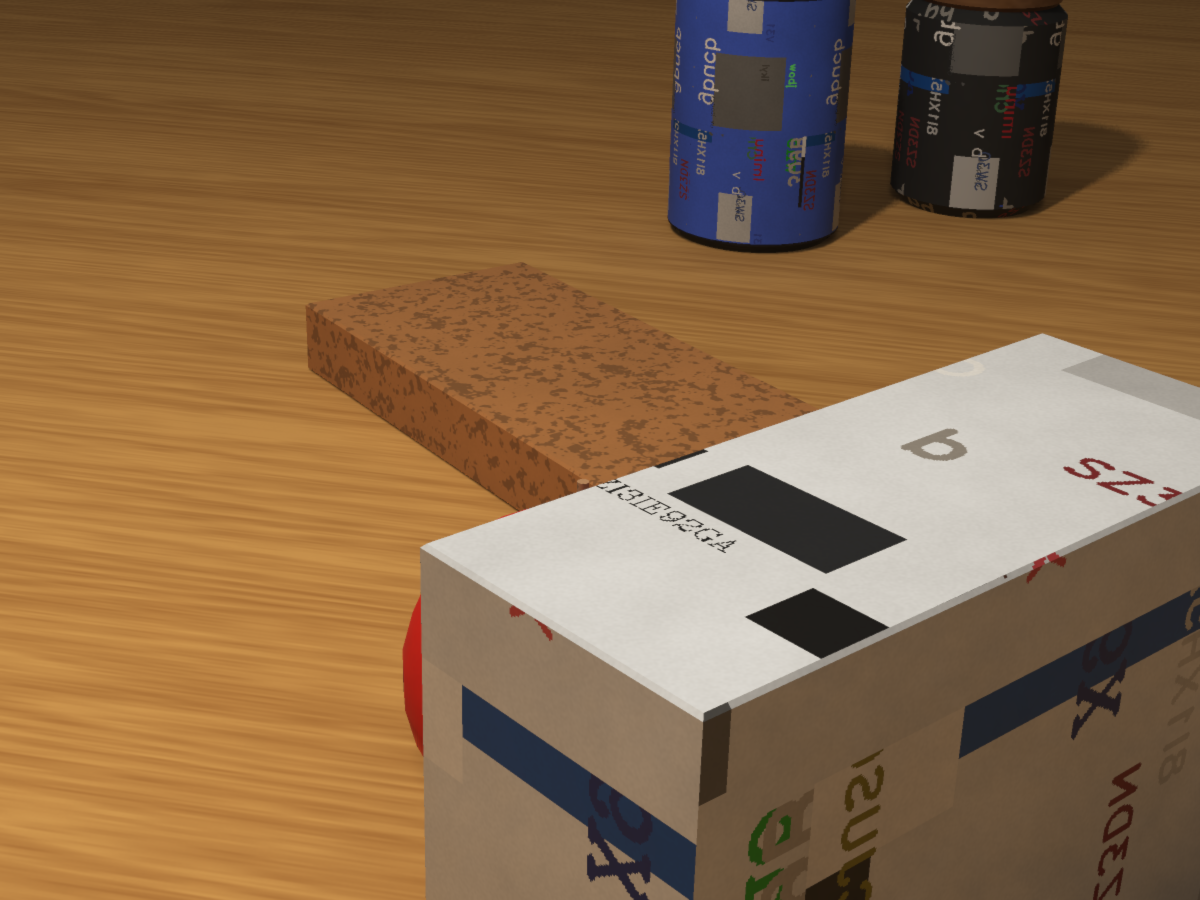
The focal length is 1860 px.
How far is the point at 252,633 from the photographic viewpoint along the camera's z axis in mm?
481

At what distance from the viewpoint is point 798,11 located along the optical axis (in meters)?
0.738

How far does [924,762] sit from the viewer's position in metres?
0.295

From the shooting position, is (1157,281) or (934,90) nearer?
(1157,281)

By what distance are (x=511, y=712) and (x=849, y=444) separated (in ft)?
0.287

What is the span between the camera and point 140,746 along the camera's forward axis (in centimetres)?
43.3

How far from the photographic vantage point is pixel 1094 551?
30.9 centimetres

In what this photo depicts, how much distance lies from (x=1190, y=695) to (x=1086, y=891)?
42 mm

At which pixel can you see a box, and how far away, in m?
[532,380], 0.580 m

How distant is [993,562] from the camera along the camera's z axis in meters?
0.298

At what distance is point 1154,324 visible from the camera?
0.713 meters

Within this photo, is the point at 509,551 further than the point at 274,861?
No

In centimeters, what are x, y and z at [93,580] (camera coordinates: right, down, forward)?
(-13.7, 3.5, 50.5)

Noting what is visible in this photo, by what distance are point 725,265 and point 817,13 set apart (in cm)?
10.7

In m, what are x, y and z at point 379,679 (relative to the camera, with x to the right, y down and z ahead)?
(-0.055, 0.057, 0.462)

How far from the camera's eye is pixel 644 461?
52.6cm

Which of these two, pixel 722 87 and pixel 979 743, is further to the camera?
pixel 722 87

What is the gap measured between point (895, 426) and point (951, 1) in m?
0.500
